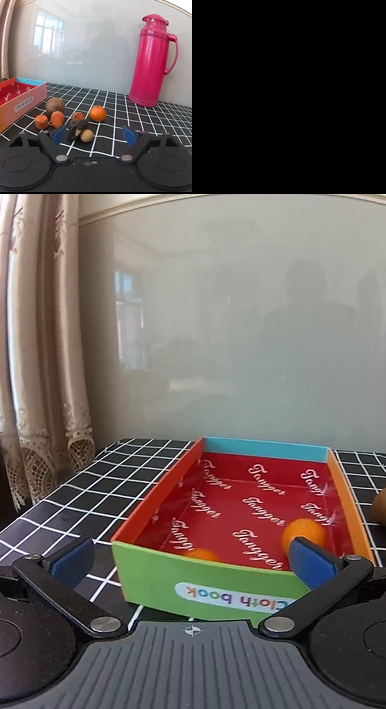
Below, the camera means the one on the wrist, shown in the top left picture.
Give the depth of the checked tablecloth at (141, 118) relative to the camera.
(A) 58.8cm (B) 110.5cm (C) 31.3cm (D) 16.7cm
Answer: (C)
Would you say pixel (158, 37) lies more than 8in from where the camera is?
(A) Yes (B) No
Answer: (A)
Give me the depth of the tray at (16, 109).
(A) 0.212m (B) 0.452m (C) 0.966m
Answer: (A)
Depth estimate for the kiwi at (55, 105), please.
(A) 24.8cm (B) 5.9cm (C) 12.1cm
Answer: (A)
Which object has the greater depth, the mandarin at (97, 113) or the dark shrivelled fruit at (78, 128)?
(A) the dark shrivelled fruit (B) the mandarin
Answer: (B)
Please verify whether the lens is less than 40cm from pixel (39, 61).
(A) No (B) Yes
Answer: (A)
